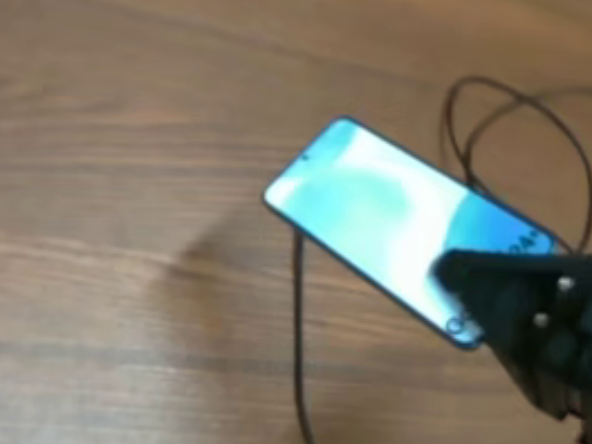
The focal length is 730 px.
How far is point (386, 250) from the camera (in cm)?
39.1
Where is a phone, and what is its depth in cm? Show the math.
Location: (371, 202)
Opposite edges: (366, 279), (442, 174)
Size in the image = √((442 - 366)² + (279 - 174)²) = 130 px
Physical size ≈ 7.4 cm
Depth = focal length · physical size / size in the image = 730 · 7.4 / 130 = 41.6 cm
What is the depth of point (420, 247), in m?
0.387
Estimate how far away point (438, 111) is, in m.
0.715
